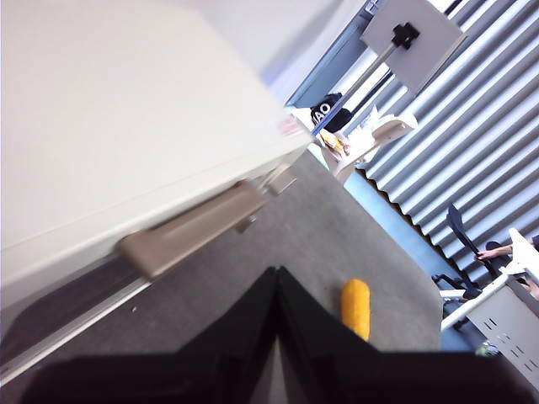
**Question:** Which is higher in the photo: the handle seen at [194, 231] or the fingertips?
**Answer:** the handle seen at [194, 231]

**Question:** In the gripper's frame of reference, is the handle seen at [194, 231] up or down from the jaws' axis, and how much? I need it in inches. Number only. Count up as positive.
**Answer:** -1.1

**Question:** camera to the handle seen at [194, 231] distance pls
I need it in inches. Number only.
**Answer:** 9.2

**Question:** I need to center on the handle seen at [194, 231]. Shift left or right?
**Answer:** left

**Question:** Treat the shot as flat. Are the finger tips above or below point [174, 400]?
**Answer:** above

